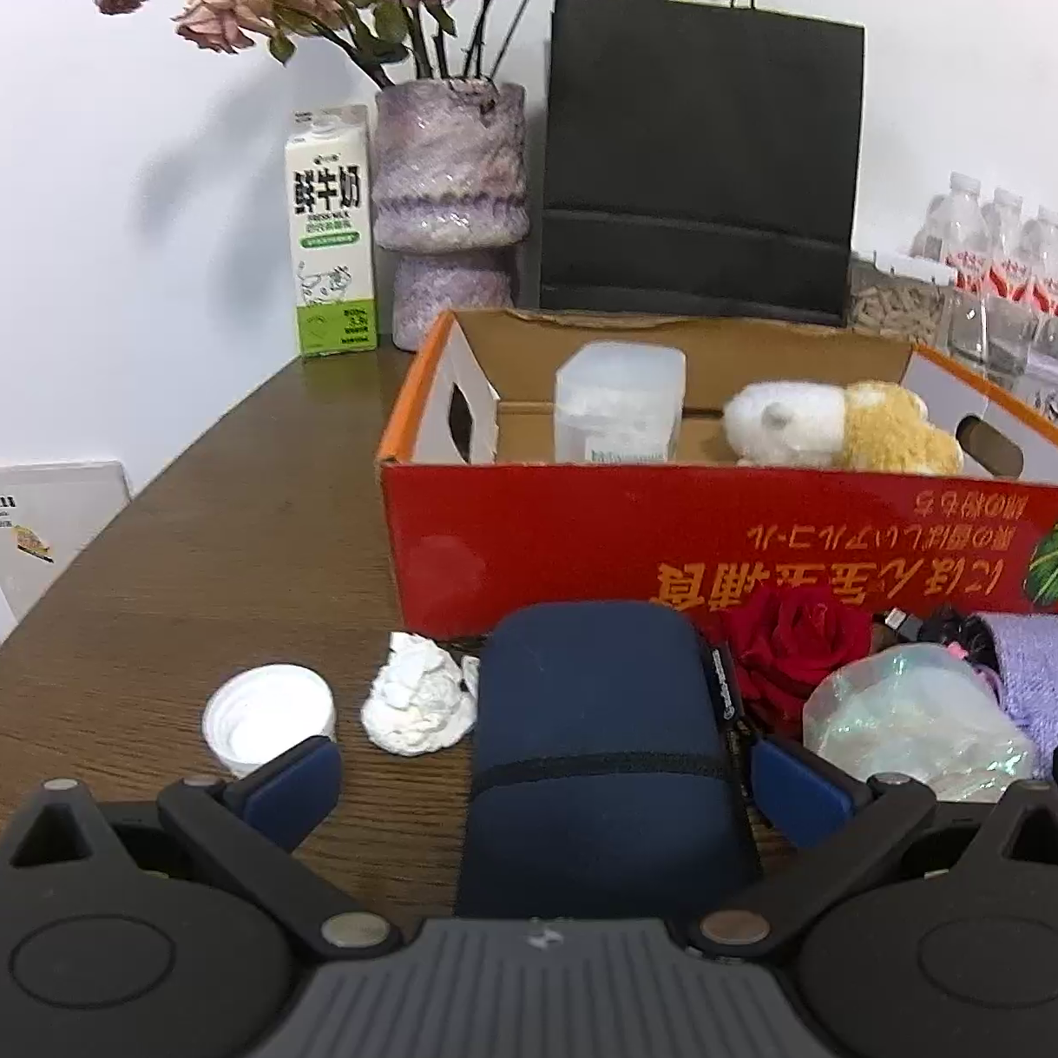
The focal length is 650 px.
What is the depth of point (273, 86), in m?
0.471
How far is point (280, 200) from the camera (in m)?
0.546
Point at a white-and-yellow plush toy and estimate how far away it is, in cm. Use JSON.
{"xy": [840, 426], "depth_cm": 31.5}
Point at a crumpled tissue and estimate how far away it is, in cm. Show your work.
Position in the image: (419, 699)
Edges: (401, 755), (444, 649)
Size in the image = sqrt((444 - 401)^2 + (755 - 649)^2) = 114 px
Actual size: about 3.5 cm
Distance from the camera = focal length * actual size / size in the image = 650 * 3.5 / 114 = 20.0 cm
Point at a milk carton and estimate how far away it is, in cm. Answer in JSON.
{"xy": [332, 231], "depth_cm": 48.3}
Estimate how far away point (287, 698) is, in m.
0.187
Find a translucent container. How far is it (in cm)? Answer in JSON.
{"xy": [619, 400], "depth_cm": 22.7}
